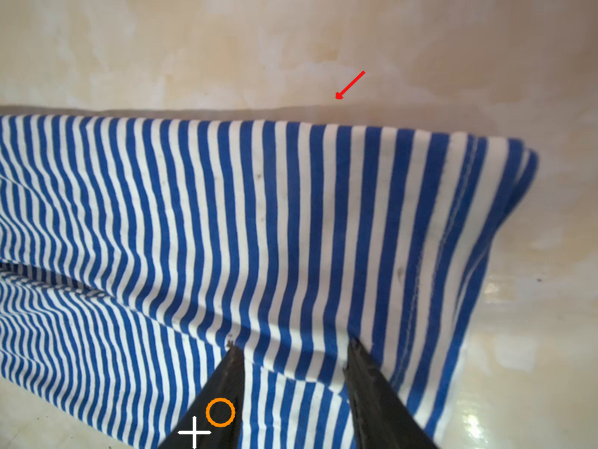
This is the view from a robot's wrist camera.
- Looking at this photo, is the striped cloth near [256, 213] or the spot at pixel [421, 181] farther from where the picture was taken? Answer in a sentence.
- Of the striped cloth near [256, 213] and the spot at pixel [421, 181], the one sitting further away is the striped cloth near [256, 213].
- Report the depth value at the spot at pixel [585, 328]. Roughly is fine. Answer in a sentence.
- Measured from the camera, the spot at pixel [585, 328] is 9 centimeters away.
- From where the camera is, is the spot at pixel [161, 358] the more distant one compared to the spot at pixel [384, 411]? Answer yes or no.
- yes
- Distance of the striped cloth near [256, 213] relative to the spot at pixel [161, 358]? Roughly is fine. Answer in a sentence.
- In the real scene, the spot at pixel [161, 358] and the striped cloth near [256, 213] are separated by 11 centimeters, point to point.
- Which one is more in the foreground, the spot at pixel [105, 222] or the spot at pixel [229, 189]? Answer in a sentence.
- Out of the spot at pixel [105, 222] and the spot at pixel [229, 189], closest to the camera is the spot at pixel [229, 189].
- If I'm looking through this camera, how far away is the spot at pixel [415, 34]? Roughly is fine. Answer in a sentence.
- In this image, the depth of the spot at pixel [415, 34] is roughly 8 centimeters.
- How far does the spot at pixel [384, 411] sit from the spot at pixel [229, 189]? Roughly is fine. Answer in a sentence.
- Taking depth into account, the spot at pixel [229, 189] and the spot at pixel [384, 411] are 9 centimeters apart.
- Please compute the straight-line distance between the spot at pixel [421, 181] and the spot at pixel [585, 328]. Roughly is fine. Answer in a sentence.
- The segment joining the spot at pixel [421, 181] and the spot at pixel [585, 328] has a length of 7 centimeters.
